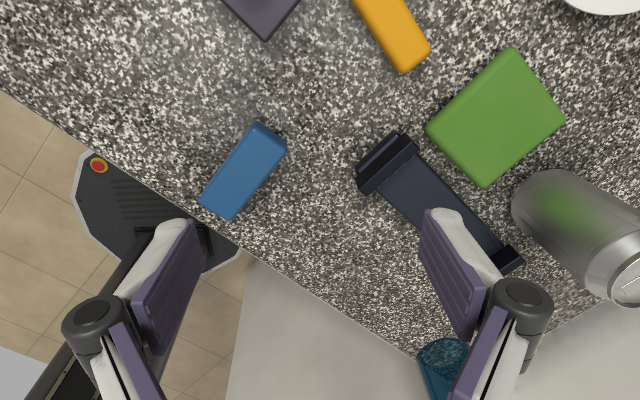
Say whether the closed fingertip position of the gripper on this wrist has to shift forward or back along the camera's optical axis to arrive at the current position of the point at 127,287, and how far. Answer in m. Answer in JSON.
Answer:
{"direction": "back", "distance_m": 0.038}

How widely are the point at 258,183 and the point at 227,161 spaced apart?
0.100ft

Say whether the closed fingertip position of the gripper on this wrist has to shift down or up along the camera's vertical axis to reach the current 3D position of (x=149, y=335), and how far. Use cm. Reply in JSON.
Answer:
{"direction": "down", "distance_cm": 2.4}

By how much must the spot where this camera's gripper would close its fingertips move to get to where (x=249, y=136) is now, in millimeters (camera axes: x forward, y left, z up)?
(121, 51, 66)

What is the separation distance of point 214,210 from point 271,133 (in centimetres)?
8.3

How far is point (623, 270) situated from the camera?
0.712 ft

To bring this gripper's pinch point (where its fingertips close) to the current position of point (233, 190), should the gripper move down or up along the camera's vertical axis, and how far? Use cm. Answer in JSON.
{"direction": "up", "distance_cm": 2.5}

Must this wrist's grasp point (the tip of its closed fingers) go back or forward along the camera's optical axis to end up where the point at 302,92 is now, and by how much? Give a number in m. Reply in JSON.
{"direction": "forward", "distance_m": 0.130}

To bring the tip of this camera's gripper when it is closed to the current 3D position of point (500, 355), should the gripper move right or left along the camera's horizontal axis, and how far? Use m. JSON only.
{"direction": "right", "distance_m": 0.045}

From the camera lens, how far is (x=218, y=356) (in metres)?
1.807

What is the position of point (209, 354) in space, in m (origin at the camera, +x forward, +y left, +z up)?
(1.794, 0.599, -0.838)

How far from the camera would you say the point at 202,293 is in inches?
62.10

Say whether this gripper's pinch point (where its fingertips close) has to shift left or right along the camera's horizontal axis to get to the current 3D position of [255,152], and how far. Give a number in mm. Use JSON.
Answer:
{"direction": "left", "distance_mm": 47}

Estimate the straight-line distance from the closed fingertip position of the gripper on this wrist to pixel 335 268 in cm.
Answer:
23.0

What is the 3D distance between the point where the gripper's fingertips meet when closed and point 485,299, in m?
0.066

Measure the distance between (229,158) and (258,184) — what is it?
0.103 feet

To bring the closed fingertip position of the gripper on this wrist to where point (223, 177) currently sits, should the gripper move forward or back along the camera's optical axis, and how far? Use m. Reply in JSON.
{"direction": "forward", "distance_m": 0.135}

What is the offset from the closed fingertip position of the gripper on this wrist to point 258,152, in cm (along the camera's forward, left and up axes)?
(12.7, 4.5, 5.4)

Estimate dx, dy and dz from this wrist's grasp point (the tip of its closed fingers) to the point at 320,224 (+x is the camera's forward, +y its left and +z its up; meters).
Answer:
(0.193, -0.004, -0.008)

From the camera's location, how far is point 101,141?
27.3cm
